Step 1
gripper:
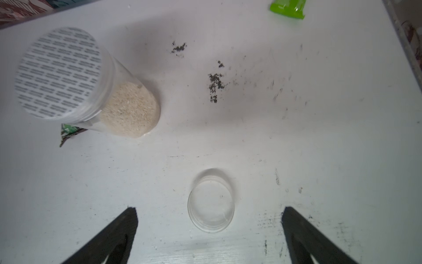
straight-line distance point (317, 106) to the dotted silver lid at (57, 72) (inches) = 12.1
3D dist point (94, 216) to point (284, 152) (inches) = 12.0
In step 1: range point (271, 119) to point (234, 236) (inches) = 6.5
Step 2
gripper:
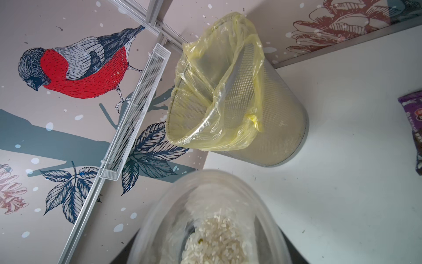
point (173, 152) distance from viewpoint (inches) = 26.8
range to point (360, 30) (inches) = 14.2
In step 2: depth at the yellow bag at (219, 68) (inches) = 15.6
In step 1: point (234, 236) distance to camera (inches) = 8.1
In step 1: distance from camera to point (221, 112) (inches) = 9.2
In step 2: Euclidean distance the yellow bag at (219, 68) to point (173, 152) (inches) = 16.7
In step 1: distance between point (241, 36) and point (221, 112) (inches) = 5.1
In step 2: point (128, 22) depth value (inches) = 21.9
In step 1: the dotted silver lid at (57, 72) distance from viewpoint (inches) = 5.1
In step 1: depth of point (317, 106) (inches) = 8.7
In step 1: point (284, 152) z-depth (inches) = 8.5
